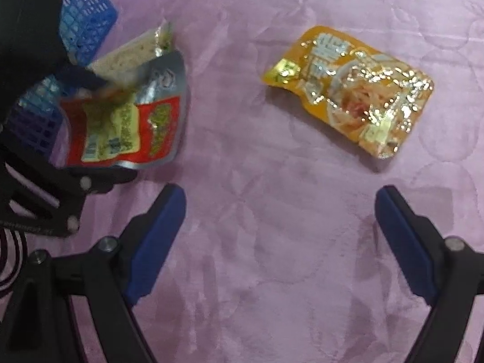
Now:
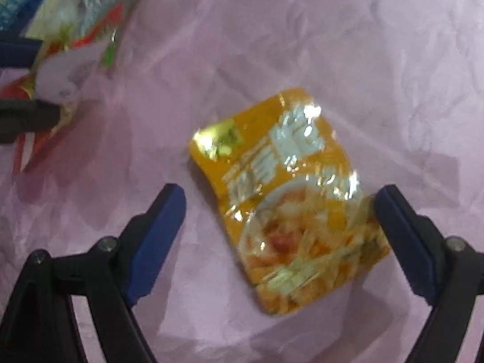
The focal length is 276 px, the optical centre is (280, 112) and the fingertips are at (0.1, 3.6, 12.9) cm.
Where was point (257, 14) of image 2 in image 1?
[264, 4]
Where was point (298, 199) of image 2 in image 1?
[352, 76]
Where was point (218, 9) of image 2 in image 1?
[236, 12]
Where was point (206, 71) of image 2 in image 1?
[249, 47]
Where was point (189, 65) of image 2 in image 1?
[235, 50]
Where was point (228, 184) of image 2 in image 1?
[302, 88]
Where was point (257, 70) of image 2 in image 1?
[283, 29]
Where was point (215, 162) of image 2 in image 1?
[286, 83]
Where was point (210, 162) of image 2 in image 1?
[284, 83]
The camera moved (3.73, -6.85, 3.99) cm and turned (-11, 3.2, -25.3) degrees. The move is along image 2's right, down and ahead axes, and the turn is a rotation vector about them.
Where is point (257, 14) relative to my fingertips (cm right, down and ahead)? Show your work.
Same point in image 1: (264, 4)
Lens distortion: small
Corrected for the turn = (264, 4) rotated by (11, -3.2, 25.3) degrees = (312, -61)
Disparity in y = -61 - 14 = -75 px
Pixels from centre = -61 - 112 = -173 px
Depth = (focal length × move down - pixels from centre × move ahead) / disparity = (276 × (-6.85) - (-173) × 3.99) / (-75) = (-1890.6 - (-690.27)) / (-75) = -1200.33 / (-75) = 16.0 cm
Right of the camera ≈ -1.4 cm
Down from the camera ≈ -6.0 cm
Offset = (right, down, depth) - fingertips = (-1.4, -6.0, 16.0) - (0.1, 3.6, 12.9) = (-1.5, -9.6, 3.1) cm
Would the fingertips close on that exact spot? no
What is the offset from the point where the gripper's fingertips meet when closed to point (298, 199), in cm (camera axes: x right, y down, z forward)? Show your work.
Same point in image 1: (352, 76)
Lens distortion: small
Corrected for the turn = (352, 76) rotated by (11, -3.2, 25.3) degrees = (358, 55)
Disparity in y = 55 - 199 = -144 px
Pixels from centre = 55 - 112 = -57 px
Depth = (focal length × move down - pixels from centre × move ahead) / disparity = (276 × (-6.85) - (-57) × 3.99) / (-144) = (-1890.6 - (-227.43)) / (-144) = -1663.17 / (-144) = 11.5 cm
Right of the camera = (x - centre x) × depth / focal length = (298 - 280) × 11.5 / 276 = 0.8 cm
Down from the camera = (y - centre y) × depth / focal length = (199 - 112) × 11.5 / 276 = 3.6 cm
Offset = (right, down, depth) - fingertips = (0.8, 3.6, 11.5) - (0.1, 3.6, 12.9) = (0.7, 0.0, -1.4) cm
Would the fingertips close on that exact spot? yes
